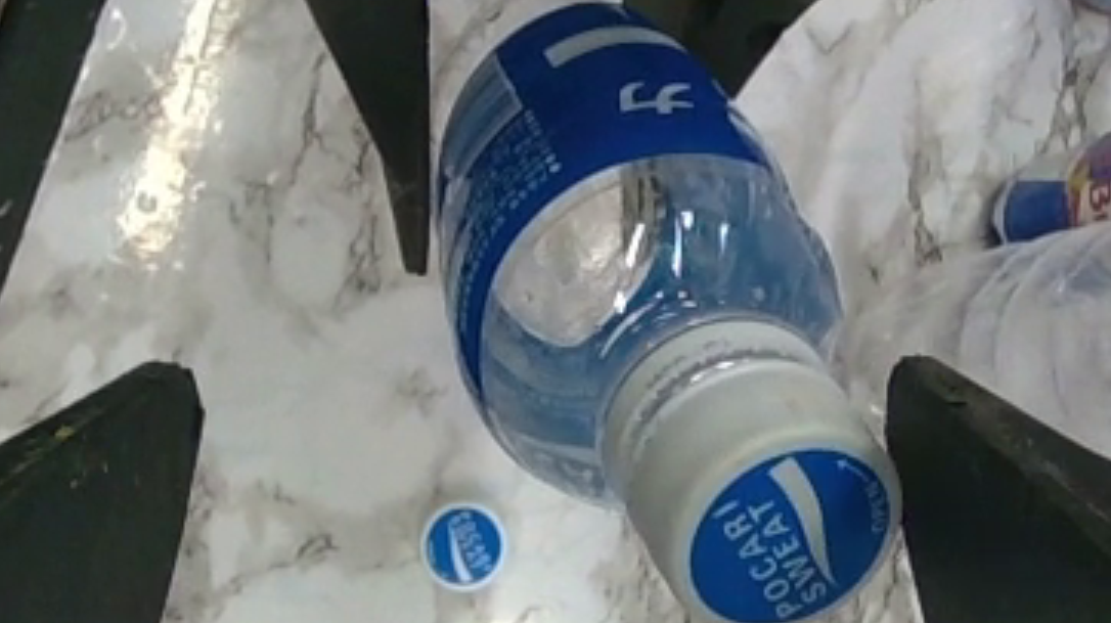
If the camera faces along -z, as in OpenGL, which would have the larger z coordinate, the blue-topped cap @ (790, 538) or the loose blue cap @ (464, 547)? the blue-topped cap
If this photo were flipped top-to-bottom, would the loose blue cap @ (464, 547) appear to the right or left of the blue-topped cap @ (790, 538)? left
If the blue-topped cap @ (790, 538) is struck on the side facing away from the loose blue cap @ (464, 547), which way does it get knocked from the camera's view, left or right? left
